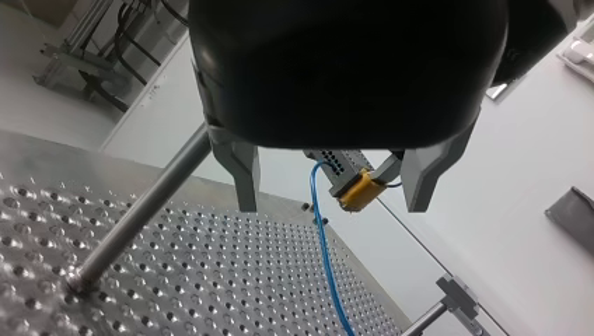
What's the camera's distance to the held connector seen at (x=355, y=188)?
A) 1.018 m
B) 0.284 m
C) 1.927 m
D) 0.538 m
B
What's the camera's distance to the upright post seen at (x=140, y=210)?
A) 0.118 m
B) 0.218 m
B
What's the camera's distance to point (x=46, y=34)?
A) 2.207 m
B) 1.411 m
A
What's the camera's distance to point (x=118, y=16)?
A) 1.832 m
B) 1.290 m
A
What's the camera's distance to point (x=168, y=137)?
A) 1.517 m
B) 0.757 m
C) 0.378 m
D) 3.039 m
A
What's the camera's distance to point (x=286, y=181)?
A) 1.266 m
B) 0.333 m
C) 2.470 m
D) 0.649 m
A
